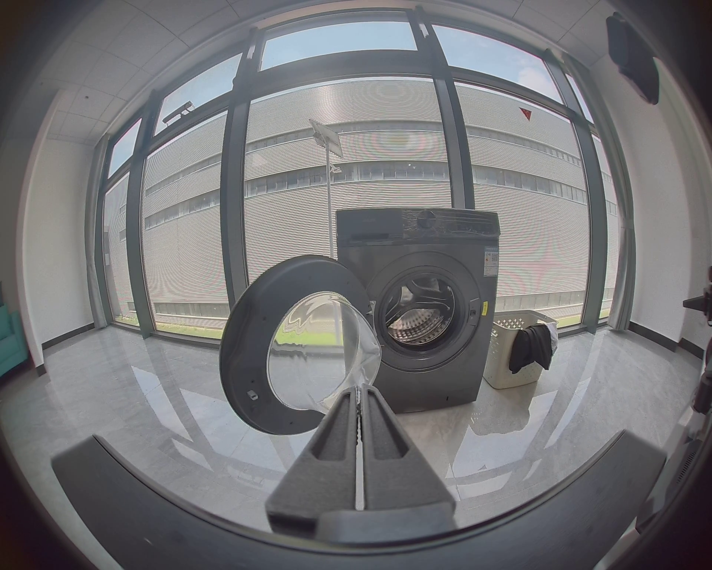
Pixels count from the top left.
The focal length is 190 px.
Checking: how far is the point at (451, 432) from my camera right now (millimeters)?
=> 605 mm
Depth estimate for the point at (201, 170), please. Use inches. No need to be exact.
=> 44 in
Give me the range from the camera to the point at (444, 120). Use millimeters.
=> 947 mm
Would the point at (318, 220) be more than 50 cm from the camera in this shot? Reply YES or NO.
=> YES
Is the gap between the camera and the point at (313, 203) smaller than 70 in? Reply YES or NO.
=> YES
